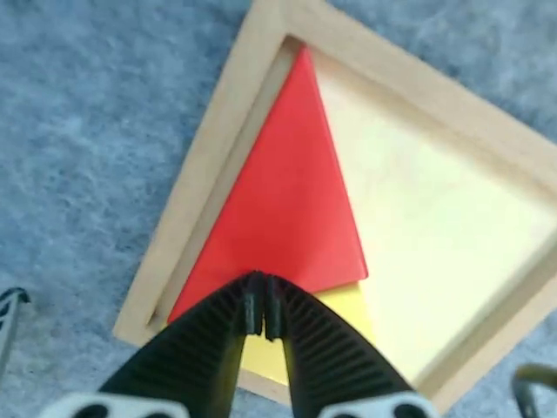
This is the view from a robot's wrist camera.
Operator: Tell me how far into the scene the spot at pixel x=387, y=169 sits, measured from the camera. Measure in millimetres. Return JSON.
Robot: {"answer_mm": 112}
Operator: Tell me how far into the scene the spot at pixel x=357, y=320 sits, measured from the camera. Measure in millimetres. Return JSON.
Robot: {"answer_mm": 123}
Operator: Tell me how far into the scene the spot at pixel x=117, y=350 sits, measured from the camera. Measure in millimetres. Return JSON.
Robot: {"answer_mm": 145}
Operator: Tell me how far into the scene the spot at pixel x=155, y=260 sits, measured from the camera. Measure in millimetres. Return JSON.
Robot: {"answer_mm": 118}
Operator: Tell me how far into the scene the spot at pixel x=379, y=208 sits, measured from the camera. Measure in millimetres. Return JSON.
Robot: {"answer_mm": 117}
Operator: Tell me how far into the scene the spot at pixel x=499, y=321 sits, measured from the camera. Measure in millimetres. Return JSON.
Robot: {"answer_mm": 129}
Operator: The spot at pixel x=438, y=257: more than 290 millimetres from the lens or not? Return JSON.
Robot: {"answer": false}
